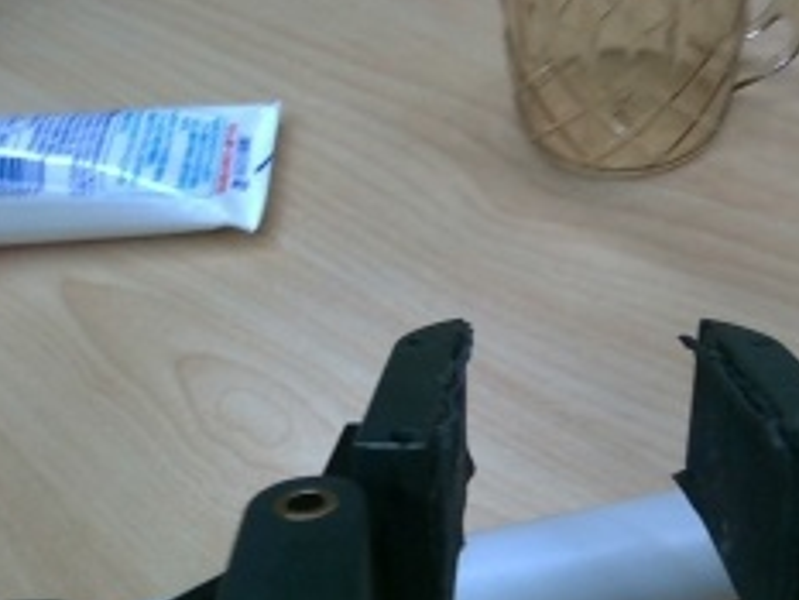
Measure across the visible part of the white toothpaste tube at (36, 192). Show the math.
True size ≈ 4.0 cm
Edges: (32, 114), (39, 241)
Size in pixels = √((39 − 32)² + (241 − 114)²) = 127 px
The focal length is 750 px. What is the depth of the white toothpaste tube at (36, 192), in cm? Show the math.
Depth = focal length × true size ÷ size in pixels = 750 × 4.0 ÷ 127 = 23.6 cm
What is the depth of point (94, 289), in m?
0.226
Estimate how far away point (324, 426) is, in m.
0.189
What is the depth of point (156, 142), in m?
0.235
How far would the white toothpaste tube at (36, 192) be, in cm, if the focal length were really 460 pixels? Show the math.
Depth = focal length × true size ÷ size in pixels = 460 × 4.0 ÷ 127 = 14.5 cm
